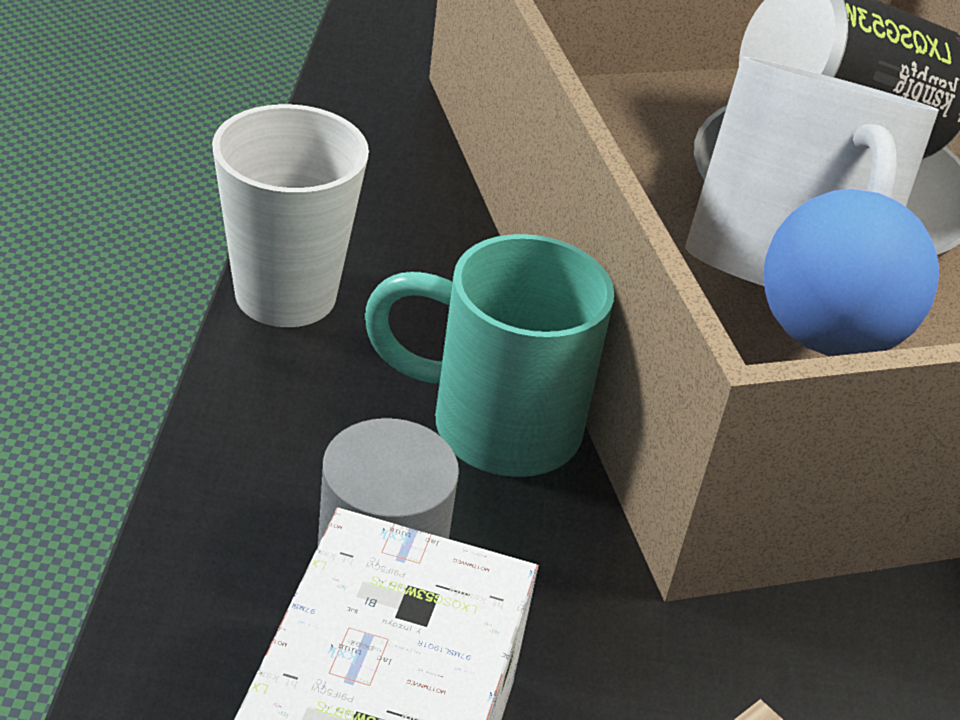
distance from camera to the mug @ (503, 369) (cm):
60
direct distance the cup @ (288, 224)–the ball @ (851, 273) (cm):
24
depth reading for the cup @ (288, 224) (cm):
65
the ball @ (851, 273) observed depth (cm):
55
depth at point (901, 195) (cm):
65
